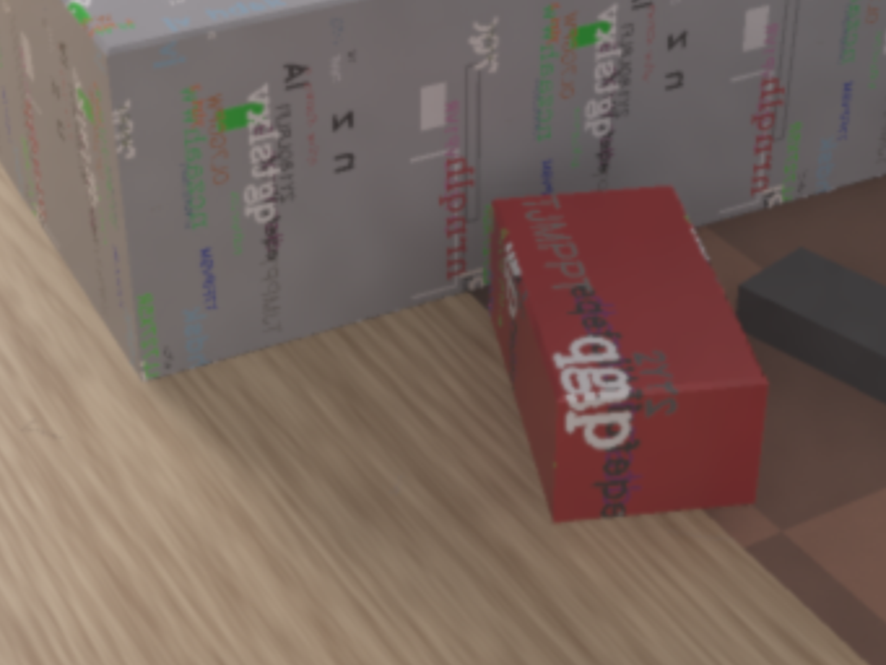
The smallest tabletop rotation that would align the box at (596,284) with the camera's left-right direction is 81°.
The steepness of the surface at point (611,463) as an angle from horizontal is 90°.
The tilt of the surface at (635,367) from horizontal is 0°.
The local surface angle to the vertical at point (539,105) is 0°.
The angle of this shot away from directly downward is 56°.
